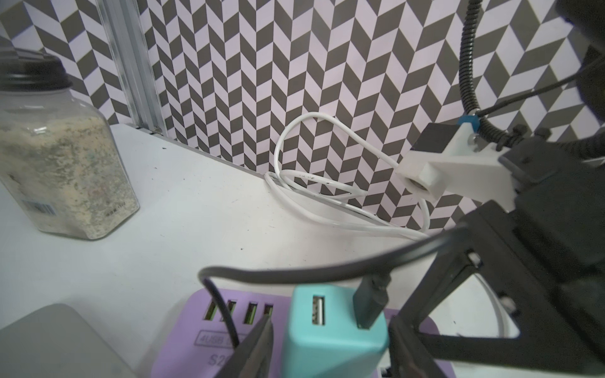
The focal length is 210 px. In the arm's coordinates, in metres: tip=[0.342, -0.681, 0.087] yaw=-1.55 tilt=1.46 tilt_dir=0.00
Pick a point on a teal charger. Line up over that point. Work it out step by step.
Teal charger: at (333, 334)
Going straight down, the gripper lands at: (316, 319)
Gap right in the image ≈ 0.005 m
Gap up in the image ≈ -0.012 m
Image right, in the arm's axes = (cos(yaw), sin(yaw)) = (cos(-1.55), sin(-1.55)) = (0.021, -1.000)
Image up, in the arm's axes = (-sin(yaw), cos(yaw)) = (1.000, 0.021)
Move = gap right · image right + gap up · image up = 0.005 · (0.021, -1.000) + (-0.012) · (1.000, 0.021) = (-0.012, -0.005) m
New position = tip + move = (0.342, -0.681) + (-0.012, -0.005) = (0.330, -0.686) m
Distance to move = √((-0.012)² + (-0.005)²) = 0.013 m
Lined up already (within 0.02 m)? 0.013 < 0.02, so yes
